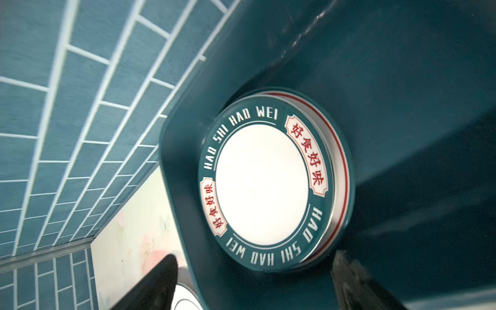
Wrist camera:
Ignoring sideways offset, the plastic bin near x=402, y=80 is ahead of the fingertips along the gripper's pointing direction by 10.6 cm.
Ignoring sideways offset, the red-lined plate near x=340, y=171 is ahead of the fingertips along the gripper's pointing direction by 7.5 cm.
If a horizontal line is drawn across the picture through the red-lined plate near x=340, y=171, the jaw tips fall below it.
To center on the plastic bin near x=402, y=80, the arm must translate right.
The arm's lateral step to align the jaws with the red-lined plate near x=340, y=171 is 8.1 cm to the right.
